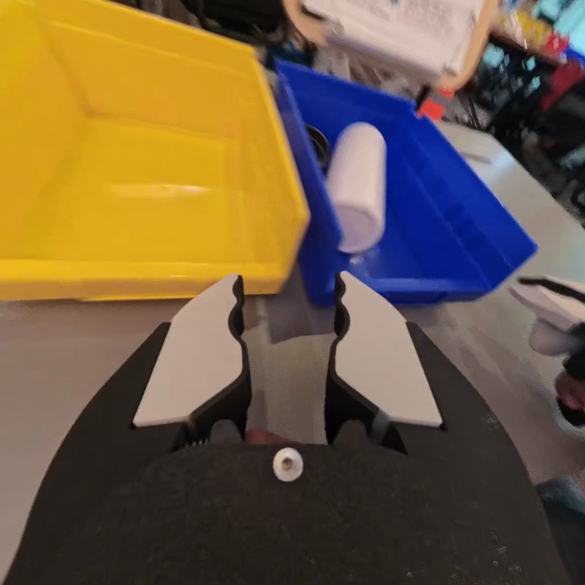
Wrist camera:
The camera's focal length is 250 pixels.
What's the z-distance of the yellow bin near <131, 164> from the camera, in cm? 28.3 centimeters.
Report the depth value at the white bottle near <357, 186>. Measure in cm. 24.9 centimeters.
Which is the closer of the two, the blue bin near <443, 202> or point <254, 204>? Point <254, 204>.
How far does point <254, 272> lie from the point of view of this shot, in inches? 7.5 inches.
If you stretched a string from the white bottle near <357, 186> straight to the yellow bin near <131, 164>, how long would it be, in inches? 10.1 inches.
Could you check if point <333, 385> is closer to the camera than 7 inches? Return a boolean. True
